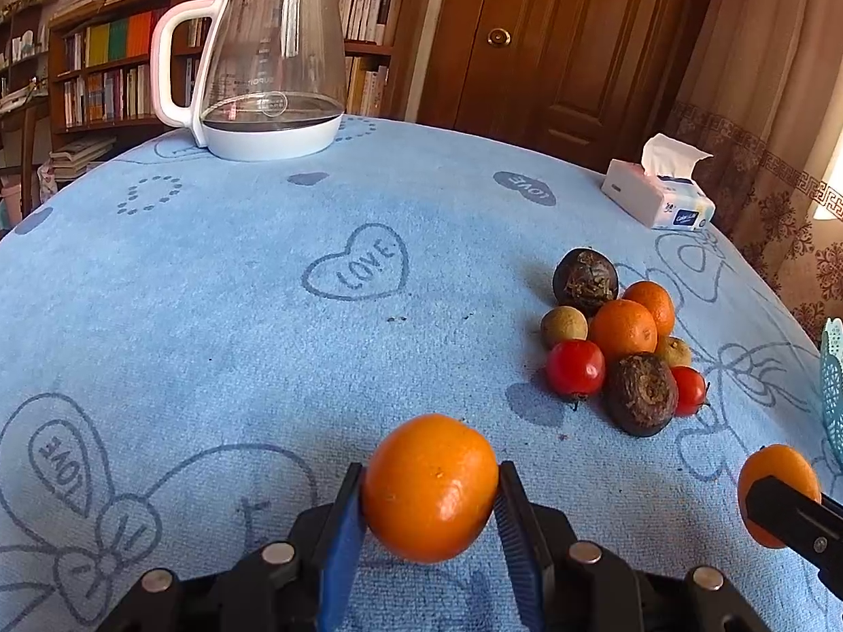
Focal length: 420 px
> Could you work out the distance between the tablecloth located at [218, 300] and the orange located at [431, 486]?
(a) 2.1 inches
(b) 6.2 inches
(c) 3.6 inches
(d) 1.2 inches
b
> How do the orange located at [431, 486] and the tablecloth located at [218, 300] compare, which is closer to the camera?
(a) the orange
(b) the tablecloth
a
> Any idea how wide the orange located at [431, 486] is?
(a) 1.4 inches
(b) 2.9 inches
a
